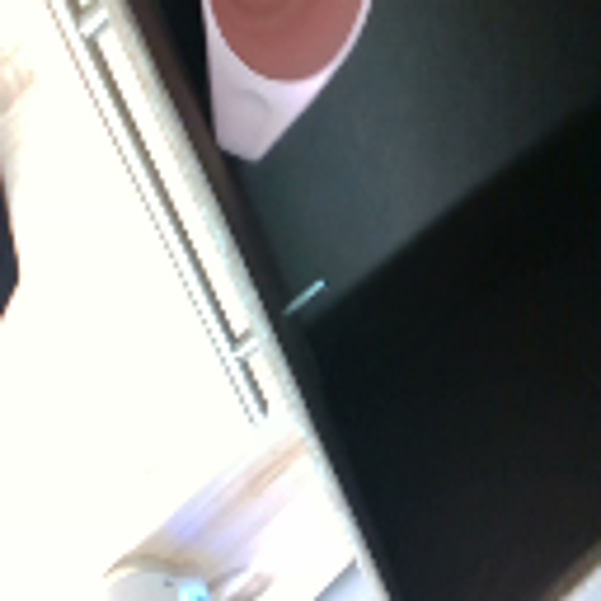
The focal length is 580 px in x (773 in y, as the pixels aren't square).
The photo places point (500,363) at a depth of 14 inches.
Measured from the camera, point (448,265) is 16 inches away.
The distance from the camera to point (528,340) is 14 inches.
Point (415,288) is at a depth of 16 inches.
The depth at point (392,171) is 15 inches.
